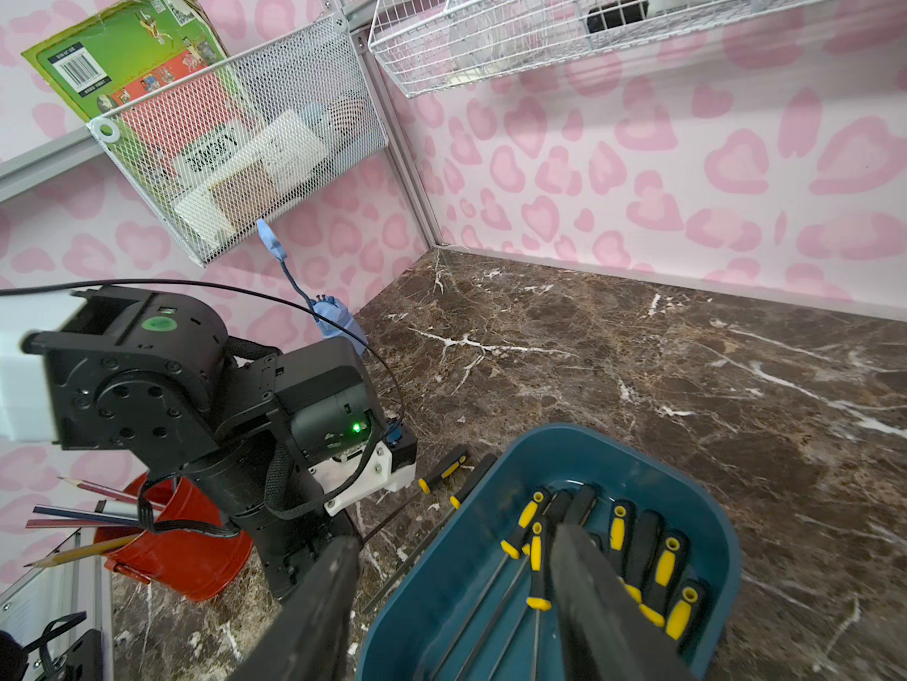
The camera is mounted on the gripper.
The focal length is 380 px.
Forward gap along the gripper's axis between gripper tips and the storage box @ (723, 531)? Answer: 0.099 metres
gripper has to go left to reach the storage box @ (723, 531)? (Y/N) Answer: N
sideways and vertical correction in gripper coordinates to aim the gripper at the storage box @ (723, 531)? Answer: 0.164 metres right, then 0.112 metres down
